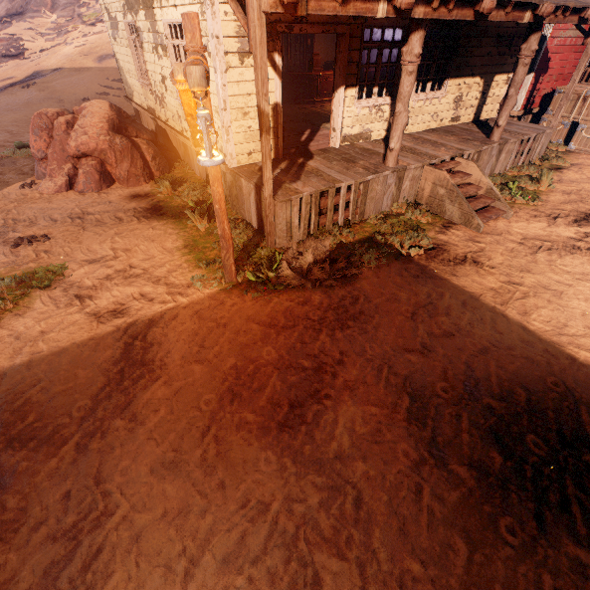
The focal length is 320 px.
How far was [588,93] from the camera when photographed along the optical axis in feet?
34.8

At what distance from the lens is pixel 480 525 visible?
2746 mm

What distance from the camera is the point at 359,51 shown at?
22.9ft

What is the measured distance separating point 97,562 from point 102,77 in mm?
22178

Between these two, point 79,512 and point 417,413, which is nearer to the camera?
point 79,512

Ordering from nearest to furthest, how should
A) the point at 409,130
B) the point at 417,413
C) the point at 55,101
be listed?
the point at 417,413, the point at 409,130, the point at 55,101

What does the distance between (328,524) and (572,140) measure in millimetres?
14978

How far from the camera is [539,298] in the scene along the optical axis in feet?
16.7

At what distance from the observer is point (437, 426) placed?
11.3 ft

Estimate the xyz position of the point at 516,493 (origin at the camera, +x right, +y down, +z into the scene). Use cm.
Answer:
(208, 187, 293)

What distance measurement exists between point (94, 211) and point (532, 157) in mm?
12698

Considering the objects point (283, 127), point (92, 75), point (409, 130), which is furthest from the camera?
point (92, 75)

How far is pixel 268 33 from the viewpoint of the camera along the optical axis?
5844 millimetres

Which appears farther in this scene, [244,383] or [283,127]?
[283,127]

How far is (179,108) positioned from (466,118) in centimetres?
871

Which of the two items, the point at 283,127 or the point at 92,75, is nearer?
the point at 283,127

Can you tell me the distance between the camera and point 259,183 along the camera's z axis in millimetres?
6133

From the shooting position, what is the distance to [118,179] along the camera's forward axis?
28.0 ft

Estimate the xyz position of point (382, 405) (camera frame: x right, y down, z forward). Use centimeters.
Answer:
(101, 127, 363)

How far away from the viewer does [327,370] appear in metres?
4.00

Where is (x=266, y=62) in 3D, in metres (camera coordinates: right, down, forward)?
(-0.39, -3.16, 4.37)

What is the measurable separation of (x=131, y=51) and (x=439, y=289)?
11.6m

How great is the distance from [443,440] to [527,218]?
21.2 ft
